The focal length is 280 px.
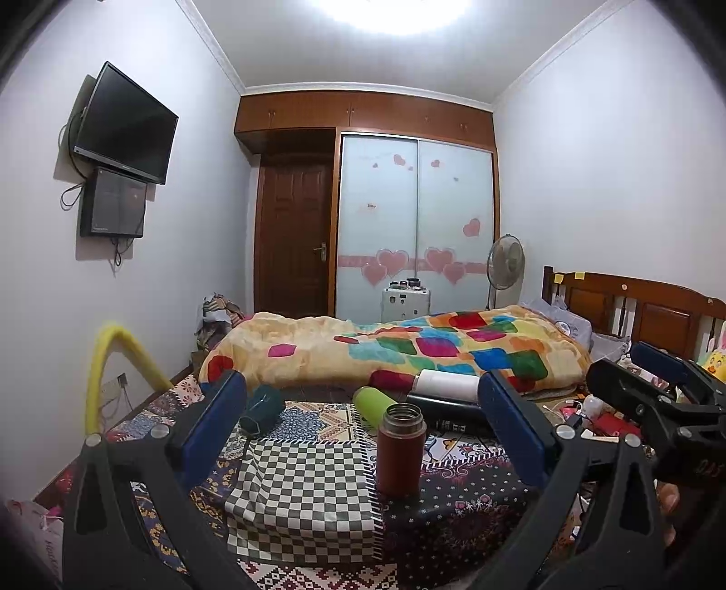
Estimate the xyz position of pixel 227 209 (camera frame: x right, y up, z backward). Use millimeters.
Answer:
(-1267, 766, -2282)

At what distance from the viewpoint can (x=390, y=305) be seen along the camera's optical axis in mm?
2058

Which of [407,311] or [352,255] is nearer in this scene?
[407,311]

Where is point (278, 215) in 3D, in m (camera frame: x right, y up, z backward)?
(-0.938, 0.837, -2.879)

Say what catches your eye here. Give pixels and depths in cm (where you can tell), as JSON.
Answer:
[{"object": "patterned cloth-covered table", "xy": [300, 490], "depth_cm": 30.0}, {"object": "dark red flask", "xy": [400, 449], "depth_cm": 28.5}, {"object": "yellow foam tube", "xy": [96, 371]}, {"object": "dark teal mug", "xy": [262, 409], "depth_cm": 43.6}, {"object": "colourful blanket", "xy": [409, 350], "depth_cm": 98.4}, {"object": "white cup", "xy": [447, 385], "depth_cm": 51.5}]

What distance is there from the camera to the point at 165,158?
1.125m

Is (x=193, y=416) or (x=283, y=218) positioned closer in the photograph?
(x=193, y=416)

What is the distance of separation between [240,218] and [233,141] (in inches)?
32.09

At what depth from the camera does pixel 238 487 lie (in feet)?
0.908

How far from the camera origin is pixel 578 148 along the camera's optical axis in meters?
1.186

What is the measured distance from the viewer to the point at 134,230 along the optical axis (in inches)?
38.70

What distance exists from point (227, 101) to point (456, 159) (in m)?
2.176

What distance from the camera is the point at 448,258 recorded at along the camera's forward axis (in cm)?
240.7

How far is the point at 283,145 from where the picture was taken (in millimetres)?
2534

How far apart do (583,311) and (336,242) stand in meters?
1.950

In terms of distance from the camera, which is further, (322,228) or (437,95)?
(322,228)

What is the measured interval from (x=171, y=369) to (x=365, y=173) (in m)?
2.160

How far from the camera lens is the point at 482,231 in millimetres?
2391
